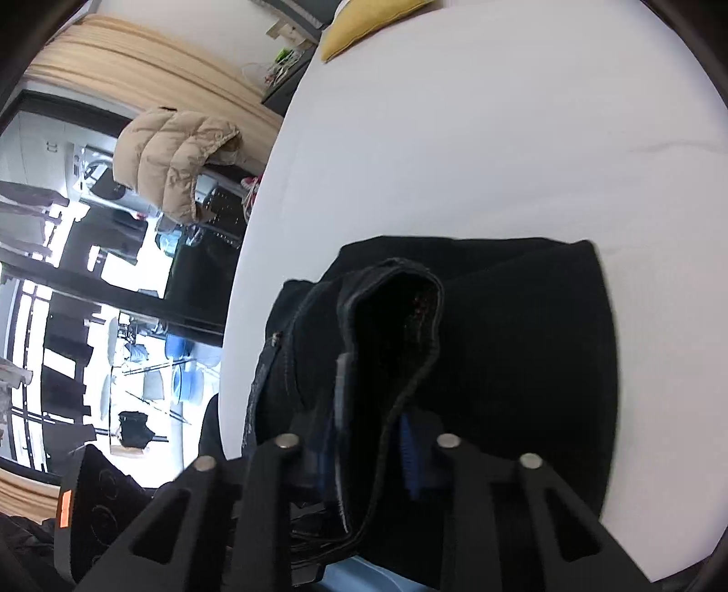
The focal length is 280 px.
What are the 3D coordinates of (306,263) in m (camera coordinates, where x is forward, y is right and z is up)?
(0.359, -0.076, 0.063)

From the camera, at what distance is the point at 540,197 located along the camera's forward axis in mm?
182

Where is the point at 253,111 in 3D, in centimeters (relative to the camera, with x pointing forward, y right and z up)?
(137.6, -73.0, 132.0)

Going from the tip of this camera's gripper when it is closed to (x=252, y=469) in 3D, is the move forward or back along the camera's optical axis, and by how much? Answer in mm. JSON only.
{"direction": "back", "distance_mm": 64}

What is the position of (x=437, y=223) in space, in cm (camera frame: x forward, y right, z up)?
(24.3, 6.7, 8.1)

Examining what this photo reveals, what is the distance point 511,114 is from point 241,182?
4.798 ft

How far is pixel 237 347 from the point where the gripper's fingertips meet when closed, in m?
0.37

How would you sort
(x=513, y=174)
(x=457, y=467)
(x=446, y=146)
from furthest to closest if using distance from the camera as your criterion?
(x=446, y=146) → (x=513, y=174) → (x=457, y=467)

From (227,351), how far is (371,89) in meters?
0.56

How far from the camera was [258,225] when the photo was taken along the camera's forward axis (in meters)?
0.51

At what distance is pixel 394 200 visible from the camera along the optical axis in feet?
0.94

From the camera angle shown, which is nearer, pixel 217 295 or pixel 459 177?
pixel 459 177

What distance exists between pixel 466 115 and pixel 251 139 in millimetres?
1605

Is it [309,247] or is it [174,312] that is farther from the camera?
[174,312]

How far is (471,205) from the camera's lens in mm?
224

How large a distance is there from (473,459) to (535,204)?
0.20 metres

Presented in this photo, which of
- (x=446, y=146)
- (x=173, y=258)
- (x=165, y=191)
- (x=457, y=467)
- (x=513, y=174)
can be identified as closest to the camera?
(x=457, y=467)

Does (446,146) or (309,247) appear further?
(309,247)

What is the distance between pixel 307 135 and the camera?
0.50 meters

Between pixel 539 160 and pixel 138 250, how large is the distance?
2915mm

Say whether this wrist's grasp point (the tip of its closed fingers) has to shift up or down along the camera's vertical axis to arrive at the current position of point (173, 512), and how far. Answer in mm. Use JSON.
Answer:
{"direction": "down", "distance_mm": 19}

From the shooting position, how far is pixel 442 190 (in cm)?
24.9

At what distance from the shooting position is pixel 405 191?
0.28 m

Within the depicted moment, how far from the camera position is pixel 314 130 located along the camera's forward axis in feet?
1.59

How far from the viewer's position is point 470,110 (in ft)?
0.81

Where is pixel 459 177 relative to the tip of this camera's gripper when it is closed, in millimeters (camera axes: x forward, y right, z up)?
(111, 92, 168)

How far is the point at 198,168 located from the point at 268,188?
33.08 inches
